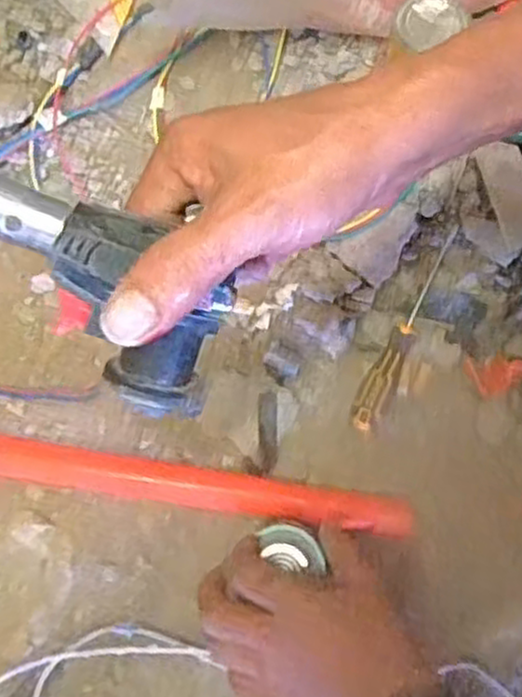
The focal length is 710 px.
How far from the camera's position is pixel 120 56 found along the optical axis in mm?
804

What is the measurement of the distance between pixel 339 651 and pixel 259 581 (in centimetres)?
6.6

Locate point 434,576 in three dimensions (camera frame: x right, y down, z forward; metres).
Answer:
(0.168, 0.204, 0.726)

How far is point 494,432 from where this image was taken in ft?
2.241

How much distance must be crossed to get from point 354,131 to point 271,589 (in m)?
0.361

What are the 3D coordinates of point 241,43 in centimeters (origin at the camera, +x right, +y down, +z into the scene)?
(-2.5, -35.2, 78.1)

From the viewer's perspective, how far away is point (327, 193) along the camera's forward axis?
252 millimetres

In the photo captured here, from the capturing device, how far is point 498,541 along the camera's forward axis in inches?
27.68

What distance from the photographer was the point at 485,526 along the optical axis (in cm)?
70.7

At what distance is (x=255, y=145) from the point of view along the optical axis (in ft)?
0.835

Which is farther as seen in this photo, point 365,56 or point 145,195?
point 365,56

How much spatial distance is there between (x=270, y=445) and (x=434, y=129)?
20.10 inches

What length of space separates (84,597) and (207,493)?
0.131 meters

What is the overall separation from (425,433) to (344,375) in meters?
0.096

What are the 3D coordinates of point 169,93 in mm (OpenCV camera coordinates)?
(-103, -287, 780)

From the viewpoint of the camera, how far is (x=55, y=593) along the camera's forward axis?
71.8 cm

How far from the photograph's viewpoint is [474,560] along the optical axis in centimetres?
71.2

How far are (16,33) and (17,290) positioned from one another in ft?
1.019

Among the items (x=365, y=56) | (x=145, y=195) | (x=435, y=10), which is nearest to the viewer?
(x=145, y=195)

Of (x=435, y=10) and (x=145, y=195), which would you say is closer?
(x=145, y=195)

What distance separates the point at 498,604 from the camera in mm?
703

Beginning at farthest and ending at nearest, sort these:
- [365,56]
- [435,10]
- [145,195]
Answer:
1. [365,56]
2. [435,10]
3. [145,195]
